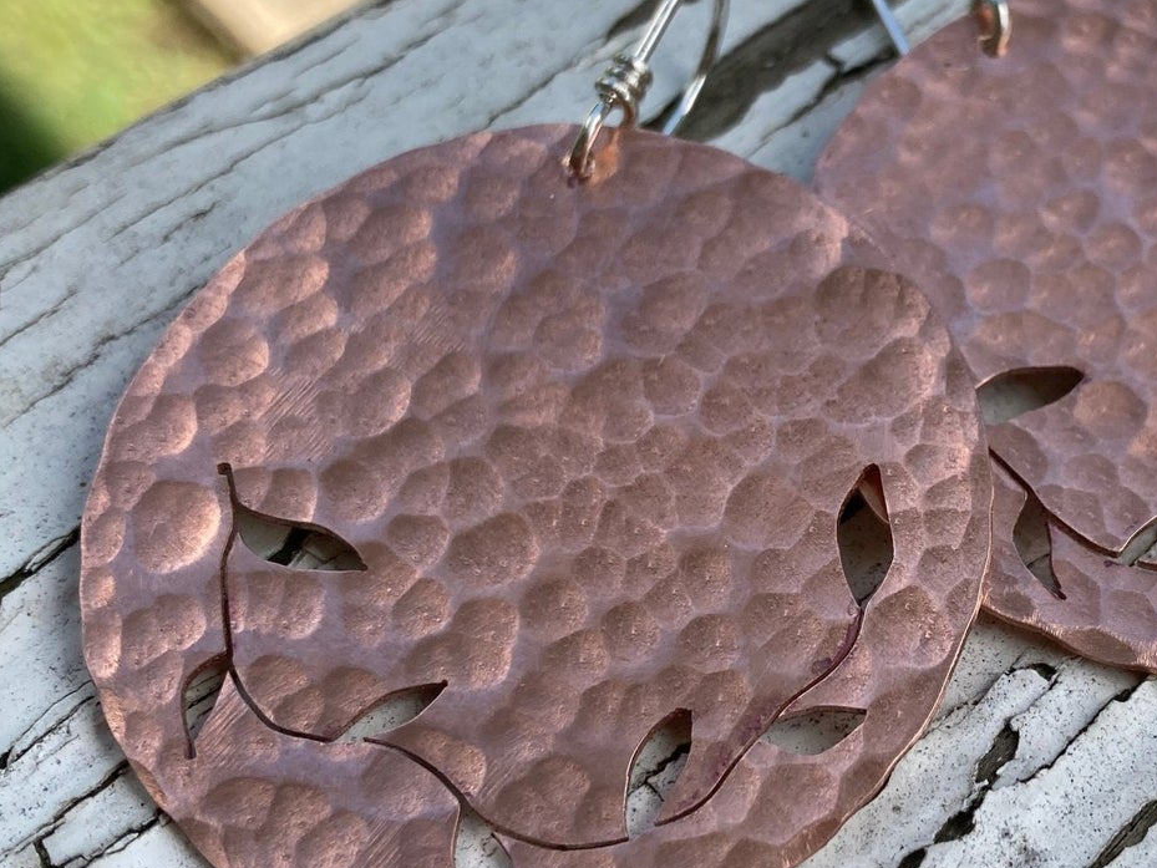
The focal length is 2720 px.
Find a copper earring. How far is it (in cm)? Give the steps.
Location: (536, 538)
Endpoints: (132, 761), (932, 315)
Size in the image = √((932 - 132)² + (761 - 315)²) = 916 px
Physical size ≈ 4.4 cm
Depth = focal length · physical size / size in the image = 2720 · 4.4 / 916 = 13.1 cm
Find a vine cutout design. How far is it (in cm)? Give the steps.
Location: (415, 700)
Endpoints: (188, 684), (863, 711)
Size in the image = √((863 - 188)² + (711 - 684)²) = 676 px
Physical size ≈ 3.2 cm
Depth = focal length · physical size / size in the image = 2720 · 3.2 / 676 = 12.9 cm
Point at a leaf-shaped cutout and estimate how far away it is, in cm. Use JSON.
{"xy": [866, 536], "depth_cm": 13.4}
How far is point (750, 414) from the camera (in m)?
0.13
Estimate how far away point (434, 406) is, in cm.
13.2
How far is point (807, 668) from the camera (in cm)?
12.9
